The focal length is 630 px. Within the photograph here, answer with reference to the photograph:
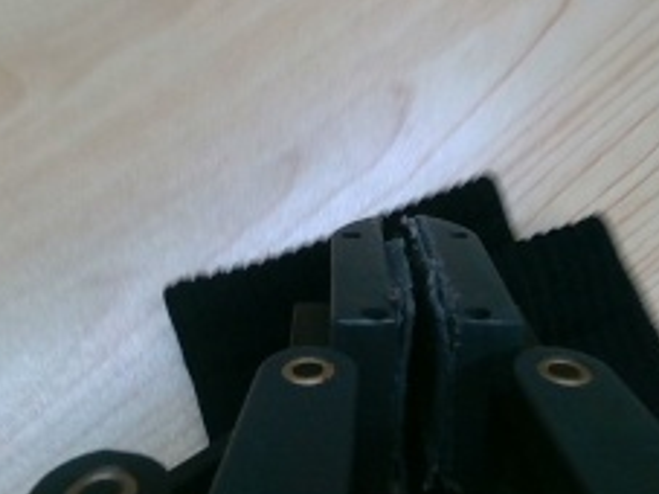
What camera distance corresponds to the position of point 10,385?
0.12 meters

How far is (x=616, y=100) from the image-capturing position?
6.23 inches

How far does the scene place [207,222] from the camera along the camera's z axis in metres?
0.14

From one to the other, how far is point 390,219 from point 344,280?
2.13 inches

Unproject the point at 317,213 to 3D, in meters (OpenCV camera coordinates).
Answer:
(-0.003, -0.008, 0.143)

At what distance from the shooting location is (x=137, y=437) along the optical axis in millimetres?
122

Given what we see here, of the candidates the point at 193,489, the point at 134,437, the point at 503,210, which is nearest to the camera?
the point at 193,489

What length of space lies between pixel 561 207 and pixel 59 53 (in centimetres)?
12.8

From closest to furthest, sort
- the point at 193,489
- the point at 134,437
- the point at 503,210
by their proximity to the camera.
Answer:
the point at 193,489 → the point at 134,437 → the point at 503,210

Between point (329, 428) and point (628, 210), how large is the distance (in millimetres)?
111

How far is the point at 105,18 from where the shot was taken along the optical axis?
0.16 metres

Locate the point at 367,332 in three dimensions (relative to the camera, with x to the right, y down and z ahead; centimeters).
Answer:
(0.5, 1.1, 8.1)

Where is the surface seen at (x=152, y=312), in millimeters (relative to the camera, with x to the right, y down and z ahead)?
(-37, 14, 132)

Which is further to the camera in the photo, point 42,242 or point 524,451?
point 42,242

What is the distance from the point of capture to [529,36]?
0.17m

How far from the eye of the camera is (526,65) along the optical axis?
16.1cm

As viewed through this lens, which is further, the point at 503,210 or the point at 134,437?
the point at 503,210

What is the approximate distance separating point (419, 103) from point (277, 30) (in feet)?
0.14

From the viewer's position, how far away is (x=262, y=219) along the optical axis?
0.464 feet

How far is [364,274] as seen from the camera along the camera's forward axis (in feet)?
0.30

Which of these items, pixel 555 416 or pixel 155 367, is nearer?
pixel 555 416

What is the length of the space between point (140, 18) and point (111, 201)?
53 millimetres

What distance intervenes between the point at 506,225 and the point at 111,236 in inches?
3.43
